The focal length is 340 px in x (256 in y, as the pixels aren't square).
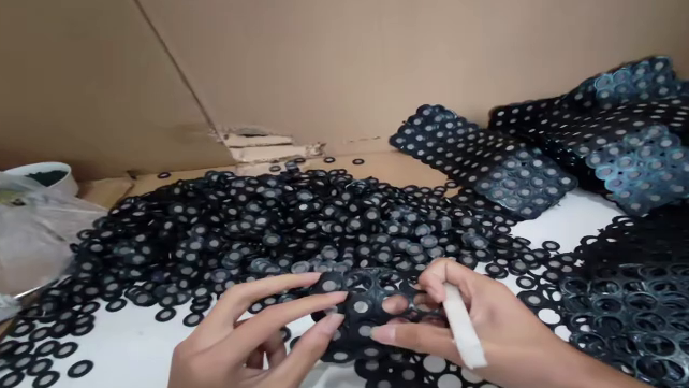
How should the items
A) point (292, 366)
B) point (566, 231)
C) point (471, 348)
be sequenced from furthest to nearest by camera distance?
point (566, 231)
point (292, 366)
point (471, 348)

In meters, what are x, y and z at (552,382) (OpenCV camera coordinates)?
(0.117, 0.141, 0.166)

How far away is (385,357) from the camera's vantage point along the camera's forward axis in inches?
10.73

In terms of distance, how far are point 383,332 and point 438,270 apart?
0.230ft

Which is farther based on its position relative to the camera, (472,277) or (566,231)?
(566,231)

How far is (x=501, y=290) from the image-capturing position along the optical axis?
216 millimetres

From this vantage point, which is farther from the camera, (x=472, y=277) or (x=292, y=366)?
(x=472, y=277)

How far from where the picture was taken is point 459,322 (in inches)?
7.82

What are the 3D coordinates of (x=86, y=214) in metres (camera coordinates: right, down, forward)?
(-0.322, 0.037, 0.484)

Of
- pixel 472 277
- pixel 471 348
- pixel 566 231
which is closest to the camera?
pixel 471 348

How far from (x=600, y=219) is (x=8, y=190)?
0.72m

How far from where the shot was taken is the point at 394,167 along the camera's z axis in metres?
0.53

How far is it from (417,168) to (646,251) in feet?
1.04

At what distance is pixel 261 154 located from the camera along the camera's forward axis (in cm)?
62.5

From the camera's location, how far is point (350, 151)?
57.6 cm

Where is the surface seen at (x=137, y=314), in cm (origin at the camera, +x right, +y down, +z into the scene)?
(-20.7, 16.2, 36.2)

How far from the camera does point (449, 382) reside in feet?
0.80

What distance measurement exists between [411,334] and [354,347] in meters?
0.05

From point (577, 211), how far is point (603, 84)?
0.868 ft

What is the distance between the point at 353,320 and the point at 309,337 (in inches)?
1.36

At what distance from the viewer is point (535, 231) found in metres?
0.38

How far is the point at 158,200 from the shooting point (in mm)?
445
